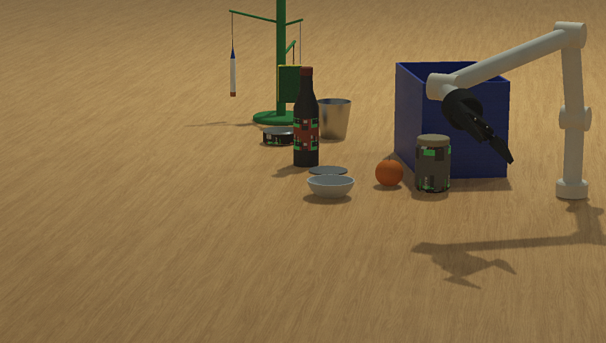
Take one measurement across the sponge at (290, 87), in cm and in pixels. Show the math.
Physical size ≈ 10.0 cm
Endpoints: (290, 64), (290, 102)
Apparent size = 102 - 64 = 38 px
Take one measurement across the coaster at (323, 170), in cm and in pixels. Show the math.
Physical size ≈ 8.7 cm
Endpoints: (309, 170), (346, 170)
Apparent size = 346 - 309 = 37 px
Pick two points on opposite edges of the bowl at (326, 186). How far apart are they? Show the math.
Physical size ≈ 9.2 cm
Endpoints: (309, 186), (352, 186)
Apparent size = 352 - 309 = 43 px
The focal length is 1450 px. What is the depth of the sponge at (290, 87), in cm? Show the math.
Distance = focal length × physical size / apparent size = 1450 × 10.0 / 38 = 381.6 cm
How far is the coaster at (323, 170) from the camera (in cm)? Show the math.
Distance = focal length × physical size / apparent size = 1450 × 8.7 / 37 = 340.9 cm
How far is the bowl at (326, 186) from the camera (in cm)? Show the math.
Distance = focal length × physical size / apparent size = 1450 × 9.2 / 43 = 310.2 cm
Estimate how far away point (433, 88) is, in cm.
285.6
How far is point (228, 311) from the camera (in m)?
2.371
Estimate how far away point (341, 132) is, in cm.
368.8
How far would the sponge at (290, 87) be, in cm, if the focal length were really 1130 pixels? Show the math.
Distance = focal length × physical size / apparent size = 1130 × 10.0 / 38 = 297.4 cm
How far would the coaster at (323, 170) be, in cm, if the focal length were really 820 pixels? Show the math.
Distance = focal length × physical size / apparent size = 820 × 8.7 / 37 = 192.8 cm
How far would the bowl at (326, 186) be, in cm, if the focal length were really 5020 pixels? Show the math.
Distance = focal length × physical size / apparent size = 5020 × 9.2 / 43 = 1074.0 cm
